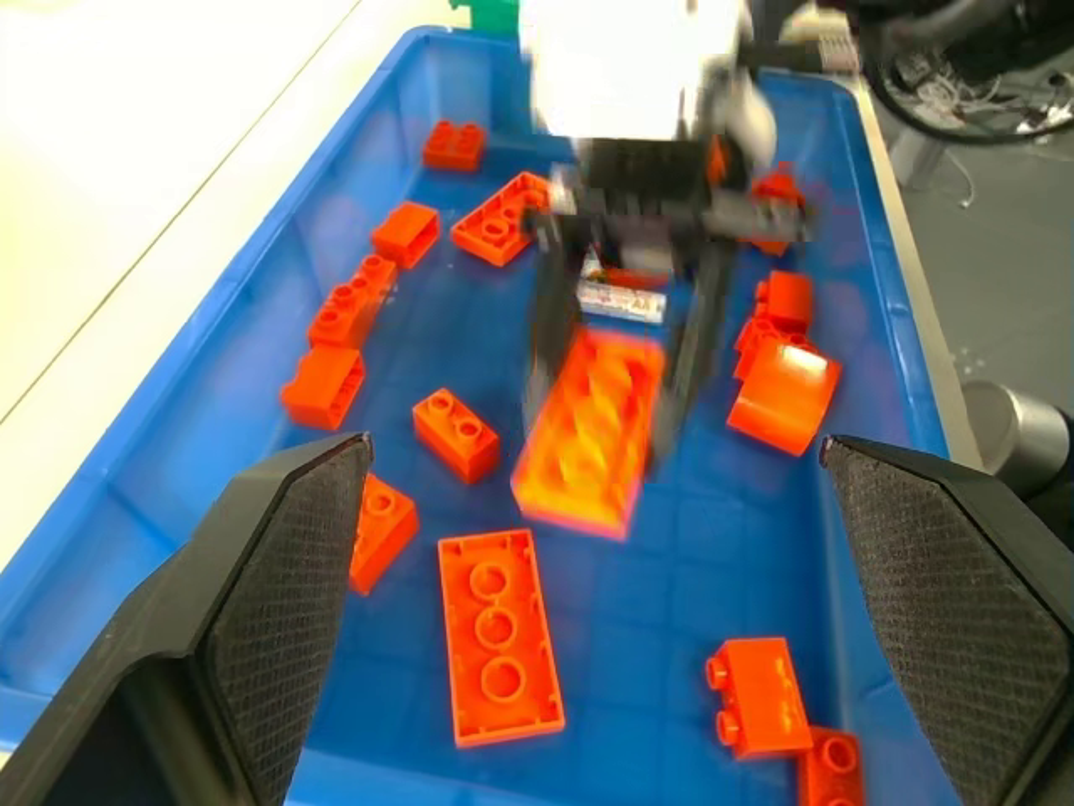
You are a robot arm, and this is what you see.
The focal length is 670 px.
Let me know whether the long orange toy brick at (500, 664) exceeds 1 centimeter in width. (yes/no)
yes

